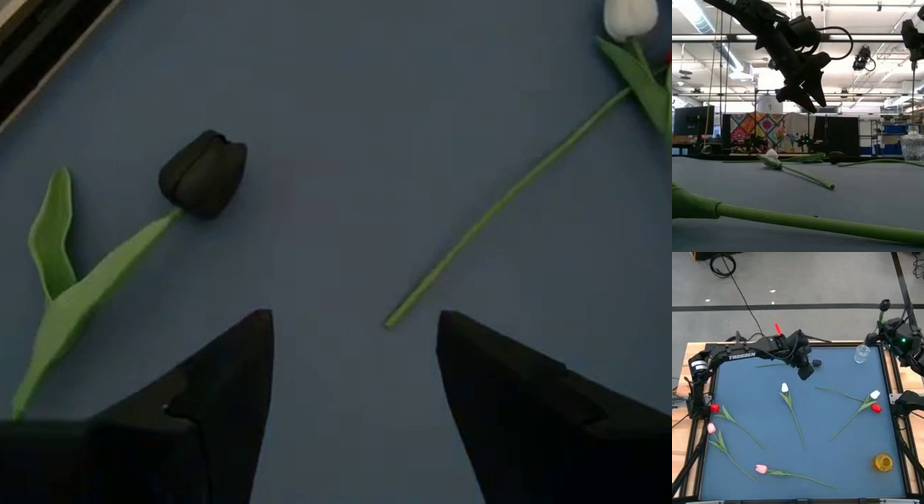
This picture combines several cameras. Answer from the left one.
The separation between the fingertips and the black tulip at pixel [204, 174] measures 14.3 cm.
